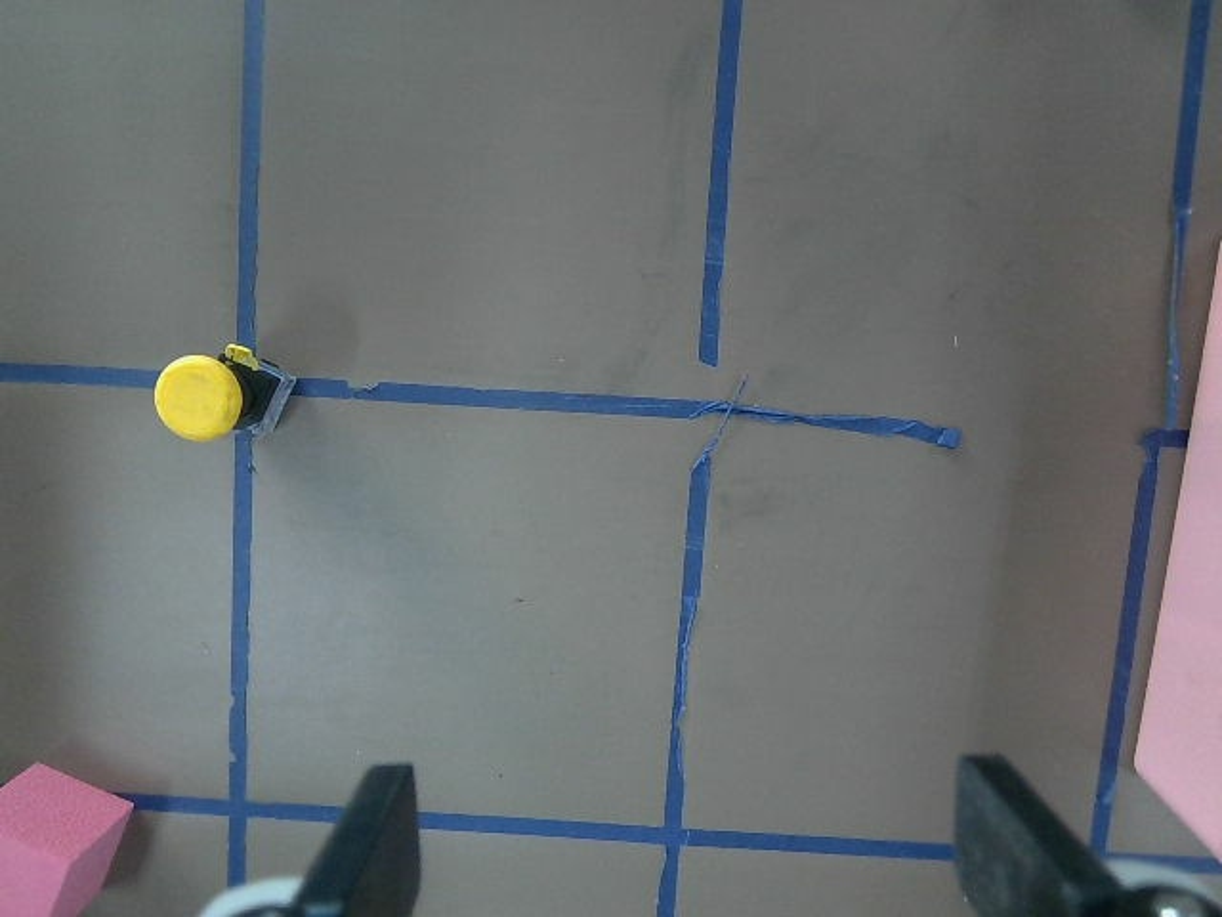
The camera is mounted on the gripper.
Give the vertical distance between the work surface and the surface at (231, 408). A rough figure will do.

3in

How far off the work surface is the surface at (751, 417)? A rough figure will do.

0in

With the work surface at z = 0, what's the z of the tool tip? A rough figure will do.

12in

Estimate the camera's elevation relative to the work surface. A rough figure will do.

18in

